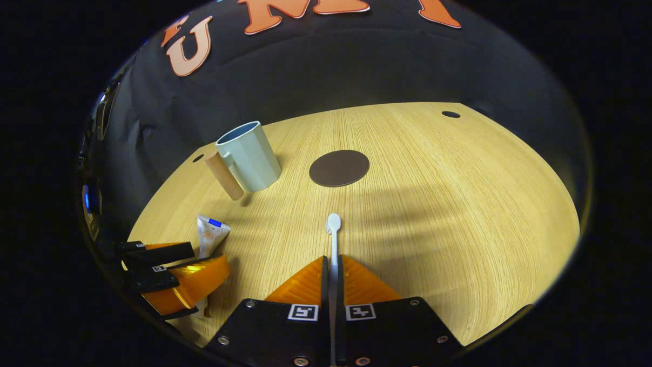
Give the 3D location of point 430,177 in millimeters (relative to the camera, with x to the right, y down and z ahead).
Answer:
(123, -8, 177)

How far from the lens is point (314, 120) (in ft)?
1.403

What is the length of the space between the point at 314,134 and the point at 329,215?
23.9 centimetres

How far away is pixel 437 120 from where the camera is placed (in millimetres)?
290

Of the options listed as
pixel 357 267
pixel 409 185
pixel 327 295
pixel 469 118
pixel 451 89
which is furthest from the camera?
pixel 451 89

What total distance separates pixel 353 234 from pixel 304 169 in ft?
0.455

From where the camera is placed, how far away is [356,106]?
45.5 cm

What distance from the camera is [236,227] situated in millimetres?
192

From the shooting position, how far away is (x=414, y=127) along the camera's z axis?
28.2cm

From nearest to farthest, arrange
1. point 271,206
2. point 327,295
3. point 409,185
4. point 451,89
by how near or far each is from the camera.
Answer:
1. point 327,295
2. point 409,185
3. point 271,206
4. point 451,89

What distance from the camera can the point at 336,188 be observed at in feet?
0.666

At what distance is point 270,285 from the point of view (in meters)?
0.123

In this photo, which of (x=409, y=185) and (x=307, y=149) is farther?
(x=307, y=149)

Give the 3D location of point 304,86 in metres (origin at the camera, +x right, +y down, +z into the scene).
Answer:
(-0.063, -0.318, 0.424)

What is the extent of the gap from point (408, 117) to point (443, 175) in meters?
0.217

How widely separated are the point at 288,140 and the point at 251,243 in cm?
26.1

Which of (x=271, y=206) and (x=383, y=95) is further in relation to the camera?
(x=383, y=95)

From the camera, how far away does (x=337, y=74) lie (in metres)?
0.385

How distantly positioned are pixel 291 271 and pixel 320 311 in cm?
7.7

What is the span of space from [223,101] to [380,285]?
2.178ft

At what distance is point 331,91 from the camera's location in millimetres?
428

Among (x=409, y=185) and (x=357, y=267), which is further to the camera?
(x=409, y=185)

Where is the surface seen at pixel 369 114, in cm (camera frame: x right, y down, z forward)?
(10.4, -18.7, 37.6)
